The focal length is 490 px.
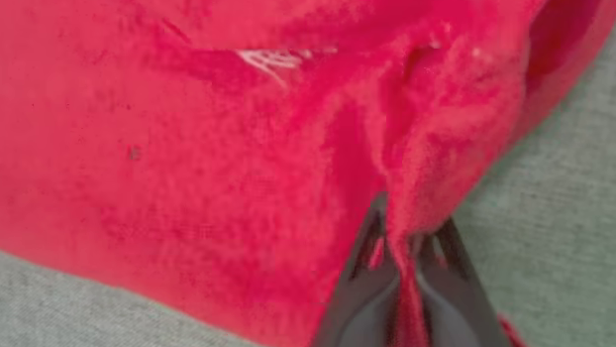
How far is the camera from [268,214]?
0.409 ft

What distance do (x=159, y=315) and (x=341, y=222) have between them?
60 mm

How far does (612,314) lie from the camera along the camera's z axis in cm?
9.2

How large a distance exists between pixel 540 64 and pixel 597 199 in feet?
0.102

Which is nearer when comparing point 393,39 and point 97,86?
point 393,39

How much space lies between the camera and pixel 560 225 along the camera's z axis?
0.317 ft

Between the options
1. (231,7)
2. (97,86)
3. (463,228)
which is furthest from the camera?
(97,86)

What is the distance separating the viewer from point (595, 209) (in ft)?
0.308

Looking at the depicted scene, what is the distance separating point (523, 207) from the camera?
0.327 ft

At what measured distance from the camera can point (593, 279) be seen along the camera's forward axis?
0.094 meters

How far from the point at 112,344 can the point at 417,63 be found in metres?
0.115

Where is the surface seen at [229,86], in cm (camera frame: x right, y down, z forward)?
(-1.9, -2.2, 13.0)

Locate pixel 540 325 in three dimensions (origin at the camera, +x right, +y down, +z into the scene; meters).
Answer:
(0.050, 0.033, 0.098)

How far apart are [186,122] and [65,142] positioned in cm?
4.1

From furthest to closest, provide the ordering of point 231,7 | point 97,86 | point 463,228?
1. point 97,86
2. point 231,7
3. point 463,228

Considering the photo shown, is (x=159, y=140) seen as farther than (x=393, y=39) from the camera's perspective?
Yes

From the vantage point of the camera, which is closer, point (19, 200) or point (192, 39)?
point (192, 39)

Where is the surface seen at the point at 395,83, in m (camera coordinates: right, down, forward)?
(0.020, -0.020, 0.108)

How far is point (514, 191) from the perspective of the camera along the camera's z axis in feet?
0.330

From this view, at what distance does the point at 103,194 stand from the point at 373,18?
0.297 ft

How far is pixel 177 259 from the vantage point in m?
0.137

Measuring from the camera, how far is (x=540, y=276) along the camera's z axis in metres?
0.098

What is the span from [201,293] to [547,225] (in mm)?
88
